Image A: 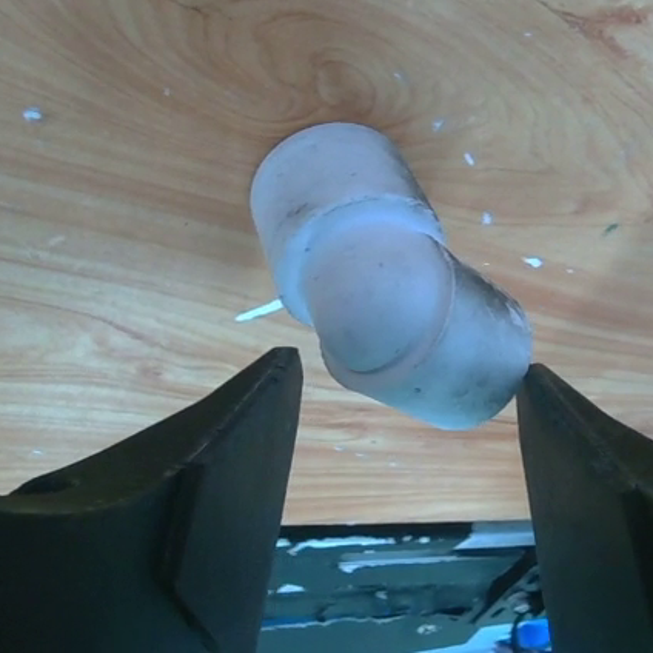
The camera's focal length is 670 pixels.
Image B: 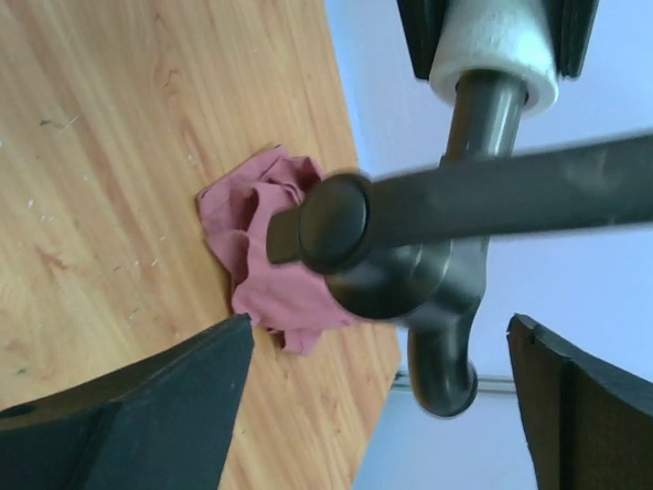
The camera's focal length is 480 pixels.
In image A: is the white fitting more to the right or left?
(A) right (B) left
(A)
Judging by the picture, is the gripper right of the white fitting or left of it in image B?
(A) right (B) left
(B)
